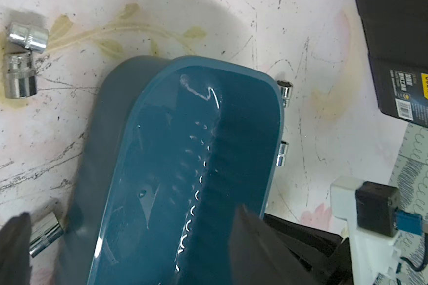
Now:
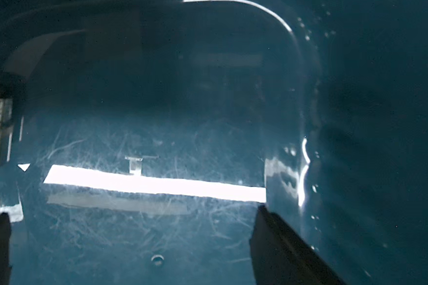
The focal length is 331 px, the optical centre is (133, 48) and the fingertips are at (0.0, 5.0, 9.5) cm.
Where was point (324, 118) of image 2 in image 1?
[217, 134]
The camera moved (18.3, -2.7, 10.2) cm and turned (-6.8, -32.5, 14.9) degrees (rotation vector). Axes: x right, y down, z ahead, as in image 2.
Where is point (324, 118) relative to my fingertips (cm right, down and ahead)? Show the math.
Match in image 1: (217, 134)
Lens distortion: small
Without the rotation = (217, 134) rotated by (6.8, 32.5, -14.9) degrees = (503, 55)
Parallax in x = 503 - 324 = 179 px
Pixels from centre = 503 - 133 = 370 px
Depth = (focal length · move right - pixels from centre · move ahead) / parallax = (331 · 18.3 - 370 · 10.2) / 179 = (6057.3 - 3774) / 179 = 2283.3 / 179 = 12.8 cm
Right of the camera = (x - centre x) · depth / focal length = (324 - 133) · 12.8 / 331 = 7.4 cm
Down from the camera = (y - centre y) · depth / focal length = (118 - 48) · 12.8 / 331 = 2.7 cm
Offset = (right, down, depth) - fingertips = (7.4, 2.7, 12.8) - (0.0, 5.0, 9.5) = (7.4, -2.3, 3.3) cm
Would the fingertips close on that exact spot? no
